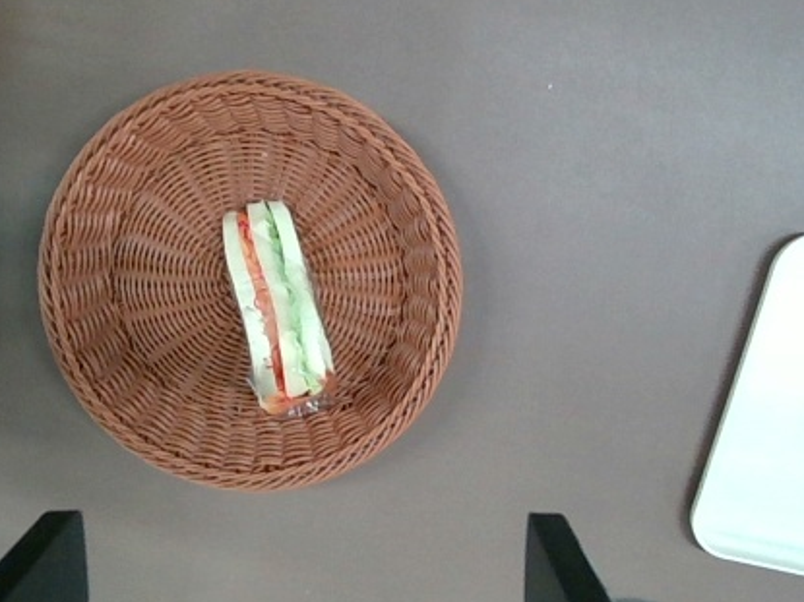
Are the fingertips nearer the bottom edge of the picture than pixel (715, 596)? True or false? False
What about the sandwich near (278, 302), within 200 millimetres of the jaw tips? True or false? False
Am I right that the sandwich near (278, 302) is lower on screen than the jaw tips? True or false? False
